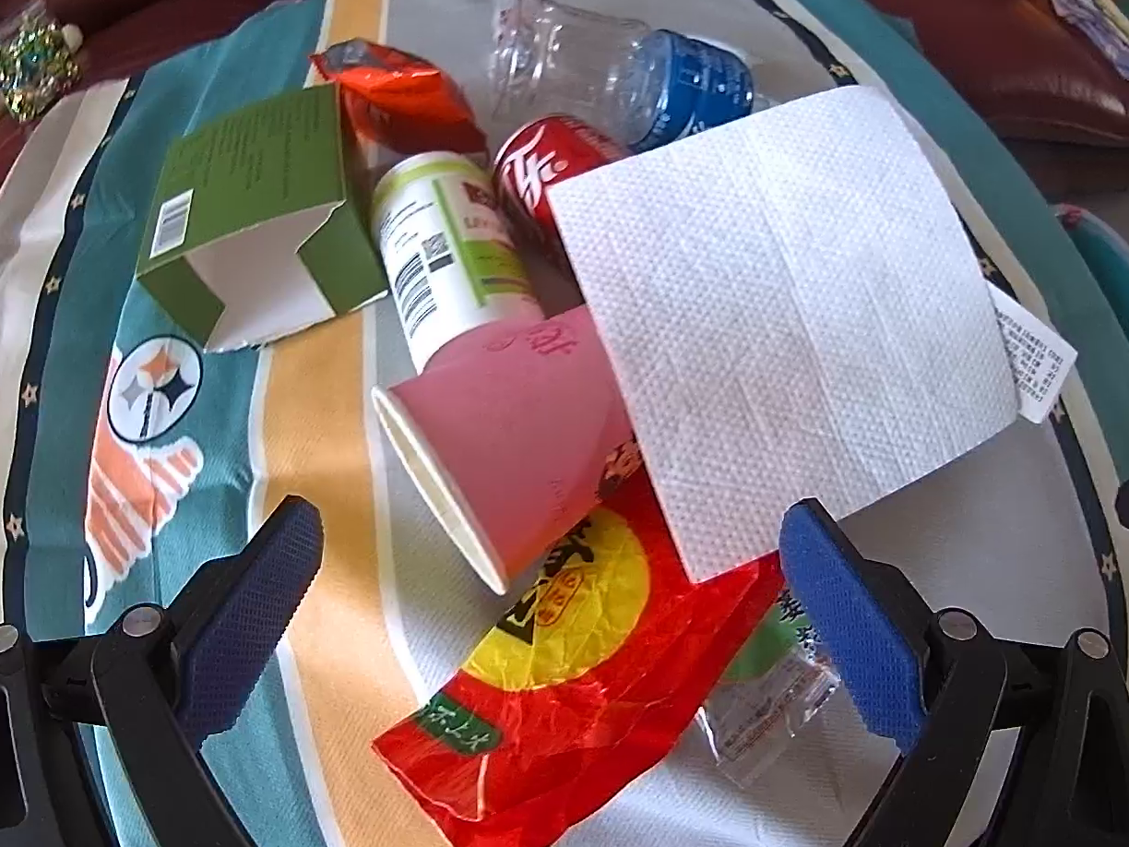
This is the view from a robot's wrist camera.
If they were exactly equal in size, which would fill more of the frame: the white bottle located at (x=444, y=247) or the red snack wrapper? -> the red snack wrapper
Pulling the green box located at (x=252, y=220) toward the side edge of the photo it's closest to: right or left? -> left
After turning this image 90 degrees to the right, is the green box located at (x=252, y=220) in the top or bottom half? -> top
